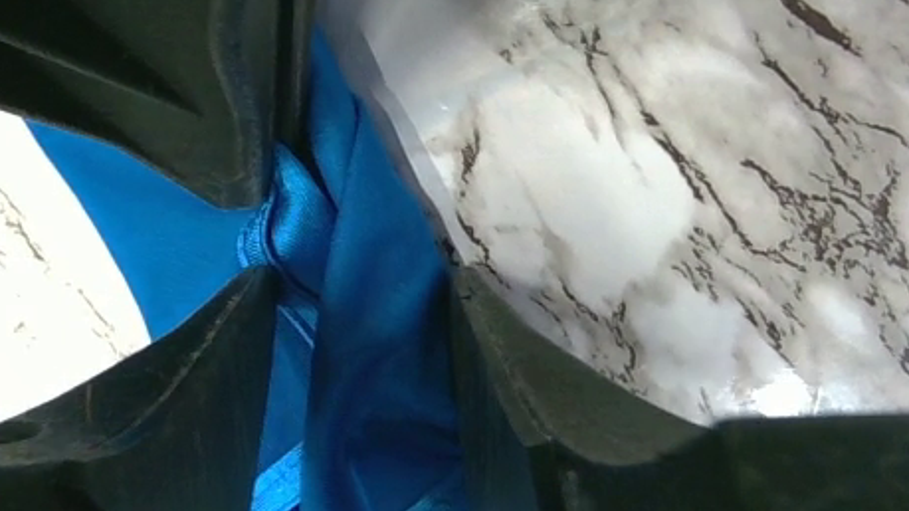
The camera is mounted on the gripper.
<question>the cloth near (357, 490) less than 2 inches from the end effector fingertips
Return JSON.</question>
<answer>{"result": true}</answer>
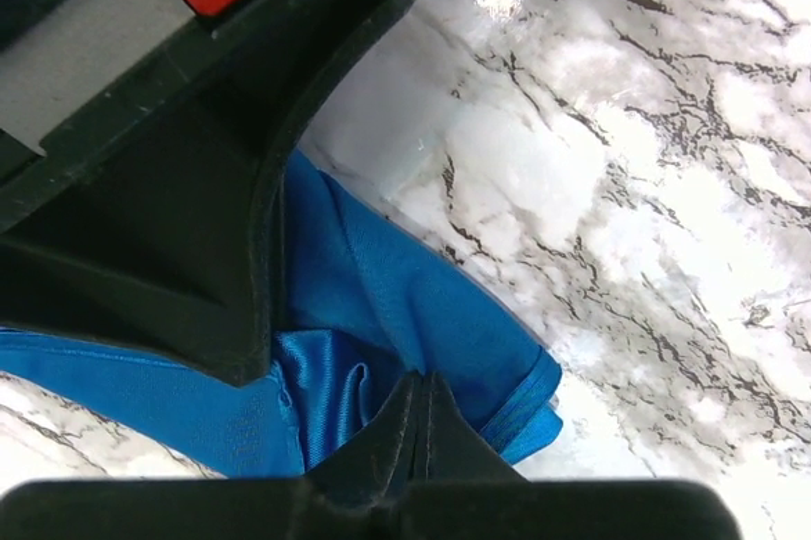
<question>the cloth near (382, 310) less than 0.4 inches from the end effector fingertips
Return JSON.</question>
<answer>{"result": false}</answer>
